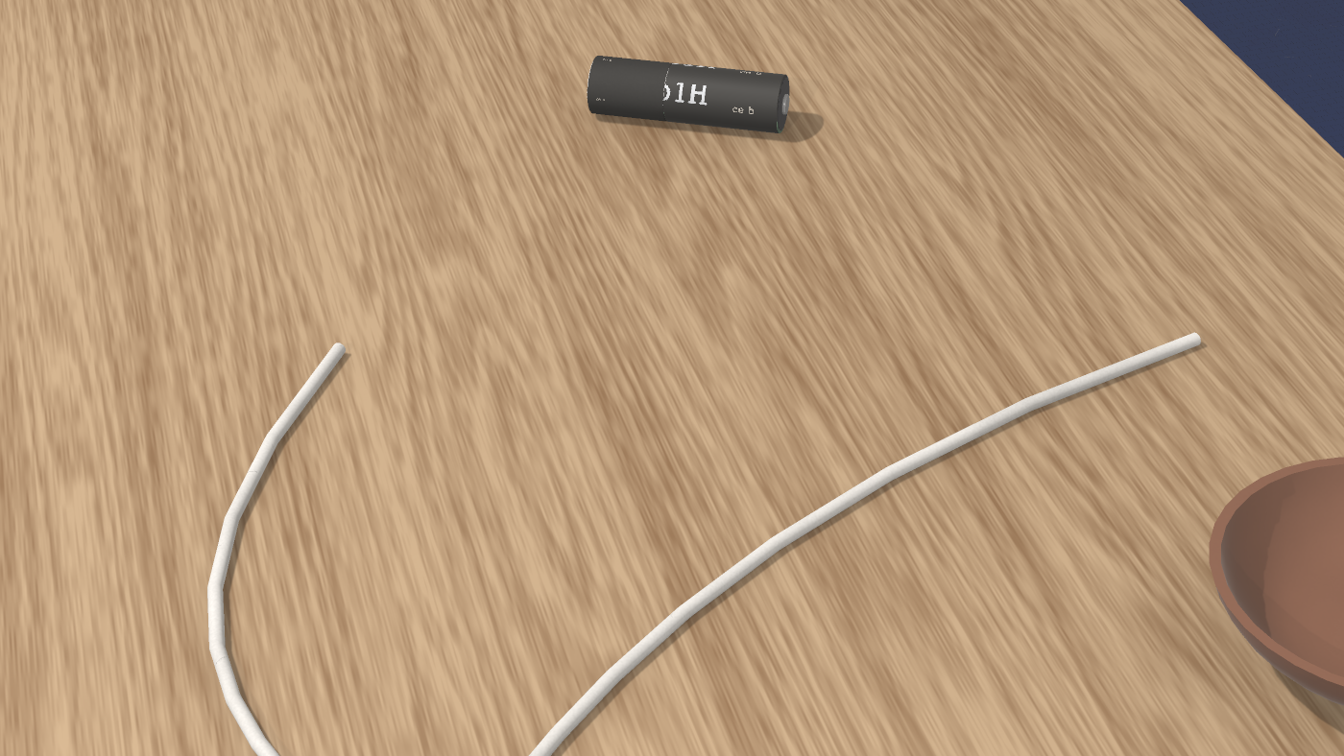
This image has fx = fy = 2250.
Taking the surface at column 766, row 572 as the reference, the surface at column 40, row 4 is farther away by 0.290 metres.
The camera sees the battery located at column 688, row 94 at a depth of 0.796 metres.
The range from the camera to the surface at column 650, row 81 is 0.799 metres.
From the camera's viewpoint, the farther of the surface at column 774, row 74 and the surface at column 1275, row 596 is the surface at column 774, row 74.
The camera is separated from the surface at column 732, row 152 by 0.793 metres.
